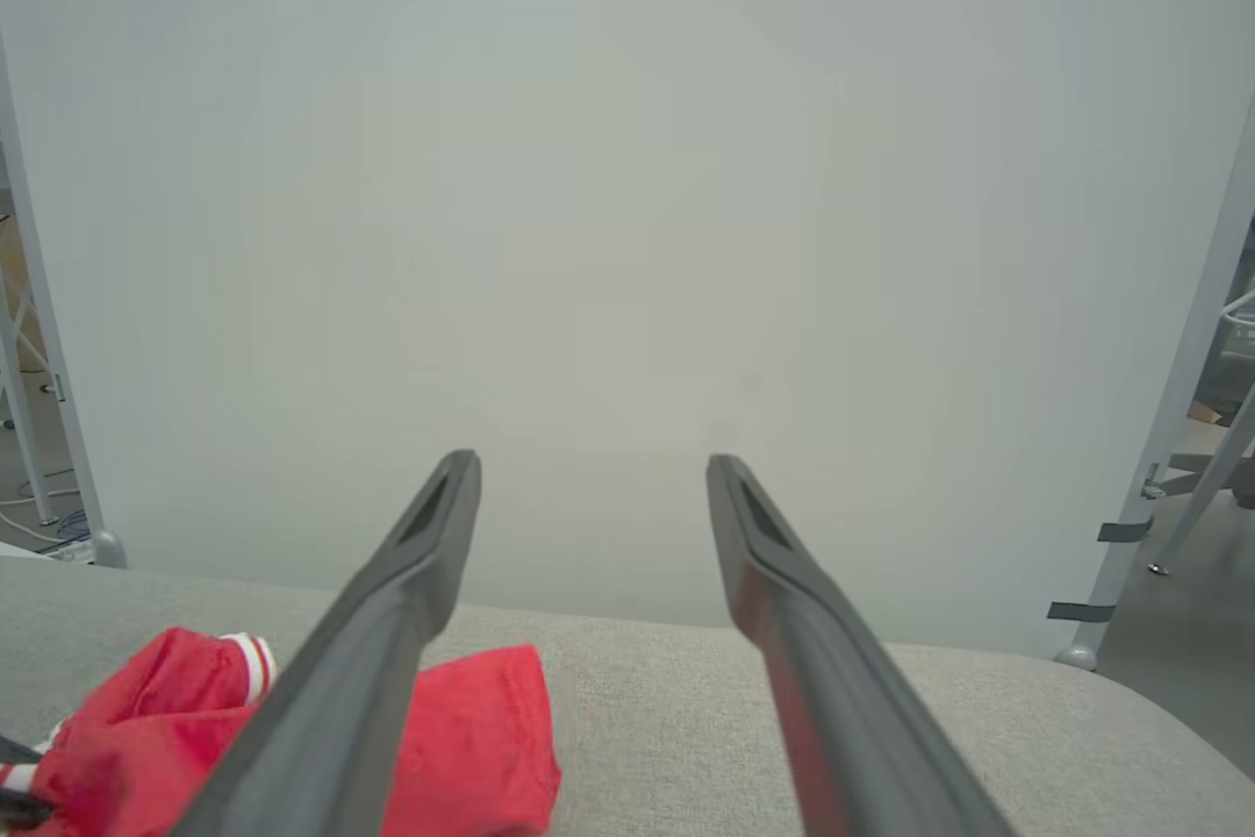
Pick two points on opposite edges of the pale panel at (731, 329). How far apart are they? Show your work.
Real size ≈ 117.3 cm
Endpoints: (61, 329), (1180, 329)
Size in pixels = 1180 − 61 = 1119 px
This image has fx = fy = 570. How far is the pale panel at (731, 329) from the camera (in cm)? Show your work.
Distance = focal length × real size ÷ size in pixels = 570 × 117.3 ÷ 1119 = 59.8 cm
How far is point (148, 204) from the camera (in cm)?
60.4
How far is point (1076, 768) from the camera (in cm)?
30.1
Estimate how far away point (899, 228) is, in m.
0.498
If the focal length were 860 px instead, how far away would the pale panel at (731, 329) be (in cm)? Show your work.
Distance = focal length × real size ÷ size in pixels = 860 × 117.3 ÷ 1119 = 90.2 cm
